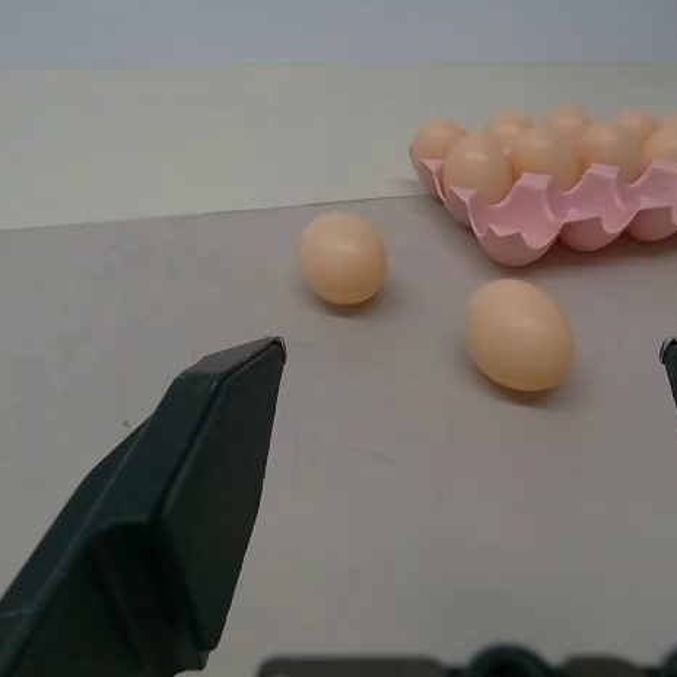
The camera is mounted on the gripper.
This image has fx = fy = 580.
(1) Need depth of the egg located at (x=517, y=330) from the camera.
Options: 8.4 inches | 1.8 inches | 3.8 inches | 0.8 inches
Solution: 8.4 inches
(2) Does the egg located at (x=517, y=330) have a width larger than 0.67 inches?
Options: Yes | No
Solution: Yes
